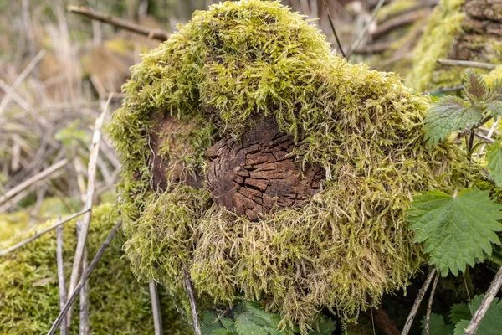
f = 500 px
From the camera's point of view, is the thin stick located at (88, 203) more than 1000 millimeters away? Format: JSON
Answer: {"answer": false}
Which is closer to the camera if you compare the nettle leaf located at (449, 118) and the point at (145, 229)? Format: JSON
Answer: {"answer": "nettle leaf located at (449, 118)"}
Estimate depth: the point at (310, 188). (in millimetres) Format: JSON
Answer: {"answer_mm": 397}
